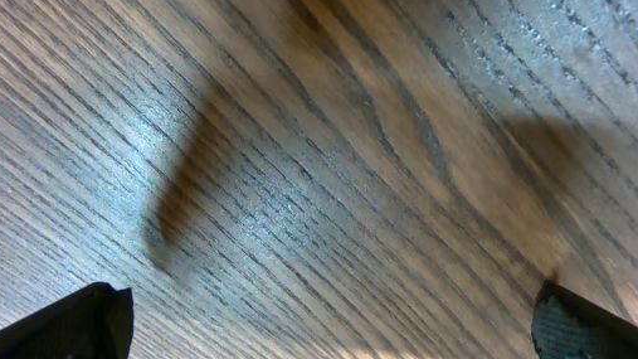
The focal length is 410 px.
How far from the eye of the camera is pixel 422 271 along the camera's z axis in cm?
9.9

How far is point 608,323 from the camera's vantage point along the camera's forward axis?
73 mm

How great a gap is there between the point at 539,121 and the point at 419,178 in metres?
0.025

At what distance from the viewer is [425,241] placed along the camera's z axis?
0.094 meters

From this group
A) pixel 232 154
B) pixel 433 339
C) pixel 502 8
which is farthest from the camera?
pixel 433 339

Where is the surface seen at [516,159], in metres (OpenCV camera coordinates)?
(0.040, -0.004, 0.082)

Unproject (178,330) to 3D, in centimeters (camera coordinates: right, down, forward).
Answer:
(-4.1, 4.4, 11.9)

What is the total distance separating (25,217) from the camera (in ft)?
0.343

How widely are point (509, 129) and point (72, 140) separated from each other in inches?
3.68

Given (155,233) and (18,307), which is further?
(18,307)

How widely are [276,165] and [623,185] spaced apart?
7.1 centimetres

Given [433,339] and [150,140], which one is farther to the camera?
[433,339]

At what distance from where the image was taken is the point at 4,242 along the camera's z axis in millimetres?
110

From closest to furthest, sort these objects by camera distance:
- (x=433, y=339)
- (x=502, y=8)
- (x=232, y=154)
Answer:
(x=502, y=8) → (x=232, y=154) → (x=433, y=339)

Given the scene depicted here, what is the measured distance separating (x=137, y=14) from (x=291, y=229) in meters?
0.055

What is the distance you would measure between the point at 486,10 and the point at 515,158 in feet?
0.098

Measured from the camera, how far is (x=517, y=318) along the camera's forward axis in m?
0.102

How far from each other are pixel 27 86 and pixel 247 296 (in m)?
0.071

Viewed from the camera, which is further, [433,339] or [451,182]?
[433,339]

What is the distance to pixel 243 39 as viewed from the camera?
2.99 inches

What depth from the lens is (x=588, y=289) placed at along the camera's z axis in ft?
0.313

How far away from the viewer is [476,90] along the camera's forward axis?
0.076 m

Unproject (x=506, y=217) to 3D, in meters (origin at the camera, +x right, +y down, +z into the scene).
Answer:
(0.041, 0.008, 0.089)
